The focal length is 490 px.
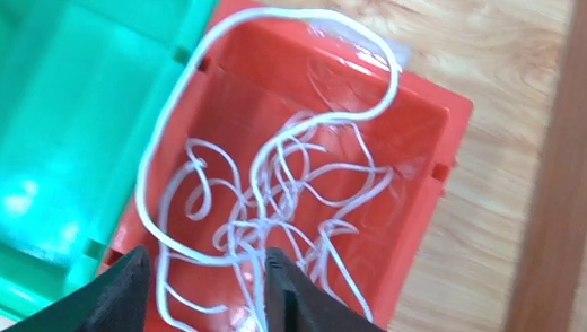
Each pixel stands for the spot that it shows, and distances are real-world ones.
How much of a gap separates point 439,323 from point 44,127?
0.836 feet

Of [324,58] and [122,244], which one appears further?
[324,58]

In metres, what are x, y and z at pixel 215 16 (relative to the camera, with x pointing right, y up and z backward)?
(-0.034, 0.064, -0.208)

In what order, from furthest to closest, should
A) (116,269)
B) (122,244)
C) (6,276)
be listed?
(6,276), (122,244), (116,269)

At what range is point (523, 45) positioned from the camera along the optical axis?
0.318m

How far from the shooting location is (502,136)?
310 millimetres

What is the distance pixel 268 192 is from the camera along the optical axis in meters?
0.264

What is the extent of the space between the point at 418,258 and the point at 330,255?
6.7 cm

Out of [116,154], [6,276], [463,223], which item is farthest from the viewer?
[463,223]

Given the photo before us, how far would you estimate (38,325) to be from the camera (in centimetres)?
7.9

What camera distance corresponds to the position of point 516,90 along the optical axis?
0.315 m

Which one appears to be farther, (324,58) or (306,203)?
(306,203)

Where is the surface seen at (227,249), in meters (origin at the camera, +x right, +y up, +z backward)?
(-0.036, -0.044, -0.255)

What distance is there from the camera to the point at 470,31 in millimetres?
313

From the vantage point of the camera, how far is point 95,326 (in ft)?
0.260

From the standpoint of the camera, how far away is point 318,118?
27.1 centimetres

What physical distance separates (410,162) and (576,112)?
0.124 meters

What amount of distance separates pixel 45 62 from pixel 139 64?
54 mm

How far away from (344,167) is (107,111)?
138 millimetres

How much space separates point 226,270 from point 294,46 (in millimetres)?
119

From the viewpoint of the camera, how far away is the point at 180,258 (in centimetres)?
23.6

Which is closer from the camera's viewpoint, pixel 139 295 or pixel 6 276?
pixel 139 295

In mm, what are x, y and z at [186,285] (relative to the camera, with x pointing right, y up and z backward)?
(-56, -62, -245)
